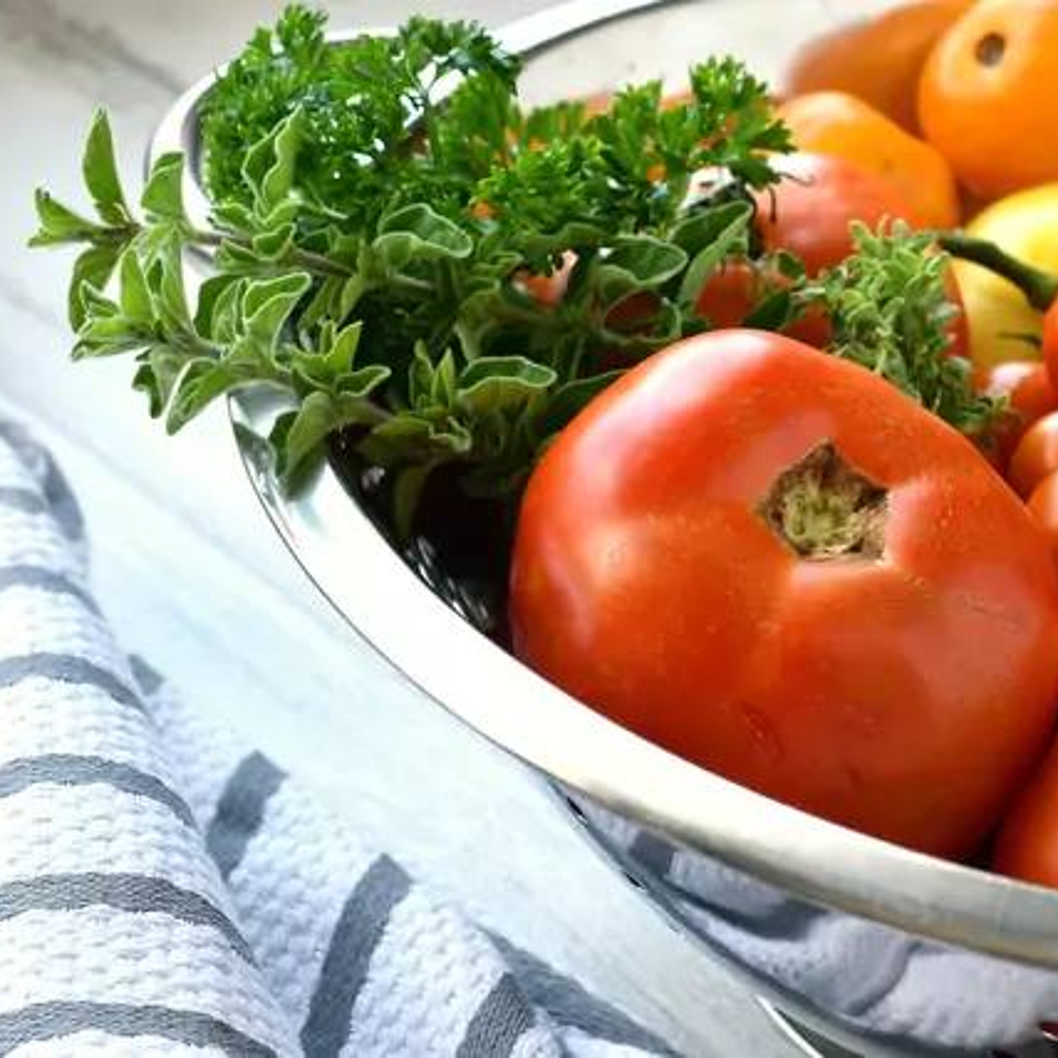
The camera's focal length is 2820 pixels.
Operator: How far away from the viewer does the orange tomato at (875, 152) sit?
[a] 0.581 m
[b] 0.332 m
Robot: a
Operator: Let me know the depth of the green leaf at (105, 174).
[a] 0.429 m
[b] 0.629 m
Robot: a
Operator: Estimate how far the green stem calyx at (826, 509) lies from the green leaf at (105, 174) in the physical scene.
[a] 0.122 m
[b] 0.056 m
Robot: a
